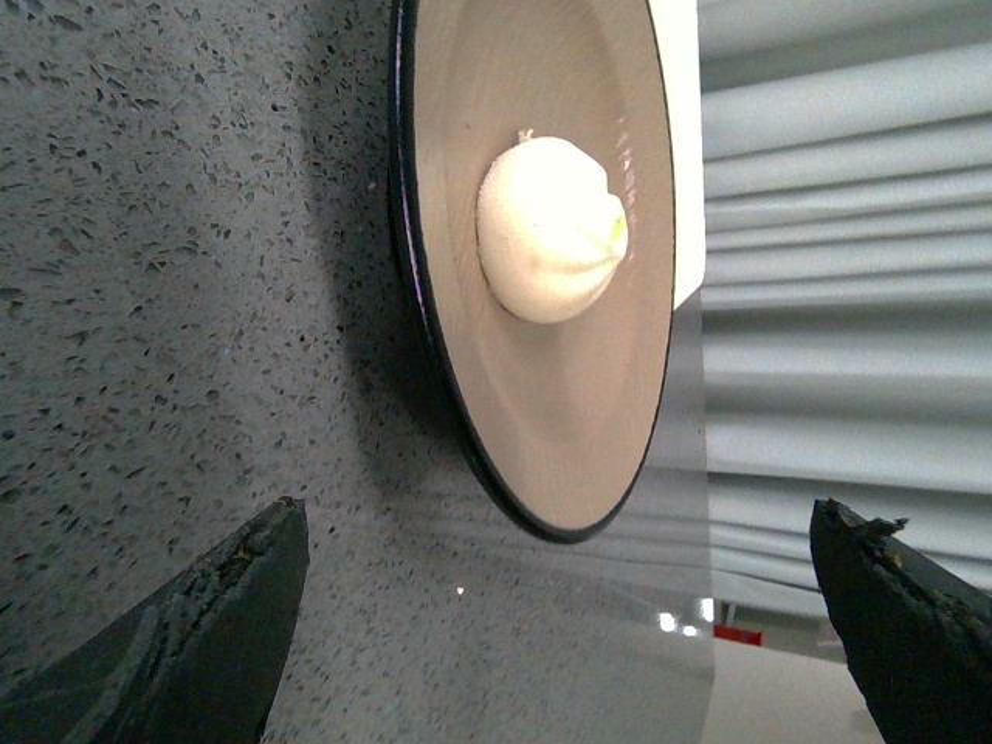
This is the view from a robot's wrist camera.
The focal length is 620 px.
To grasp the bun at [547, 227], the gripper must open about 4.8 cm.
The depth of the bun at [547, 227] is 17.4 cm.
